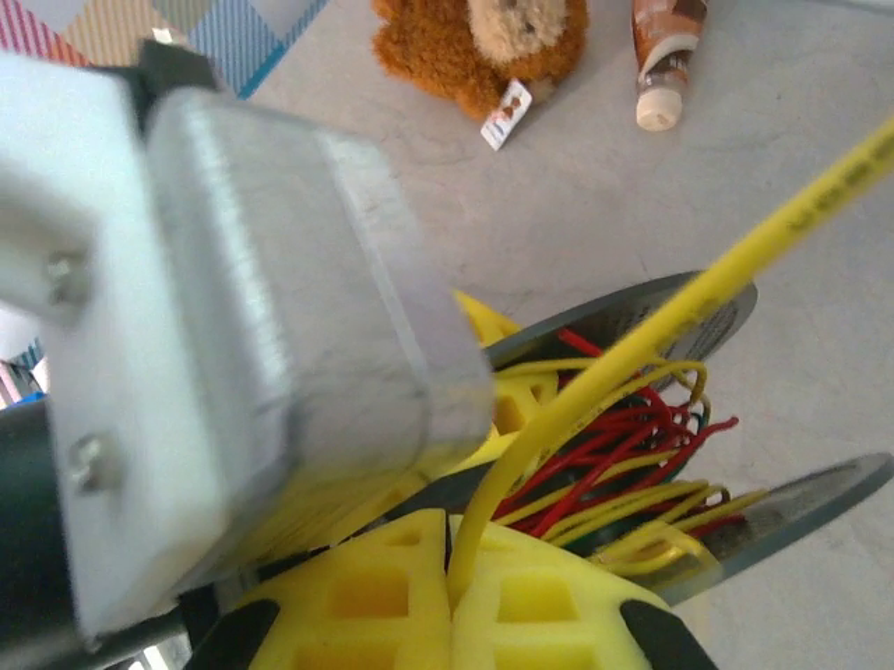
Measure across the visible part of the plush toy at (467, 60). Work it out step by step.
Actual size ≈ 17.4 cm
Edge pixels: (380, 60), (579, 60)
Size in pixels = 579 - 380 = 199 px
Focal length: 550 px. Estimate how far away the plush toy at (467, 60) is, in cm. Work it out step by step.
Distance = focal length * actual size / size in pixels = 550 * 17.4 / 199 = 48.1 cm
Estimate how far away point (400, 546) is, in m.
0.079
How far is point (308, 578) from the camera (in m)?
0.069
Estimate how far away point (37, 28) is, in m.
0.522
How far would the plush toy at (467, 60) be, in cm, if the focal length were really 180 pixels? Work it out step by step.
Distance = focal length * actual size / size in pixels = 180 * 17.4 / 199 = 15.7 cm
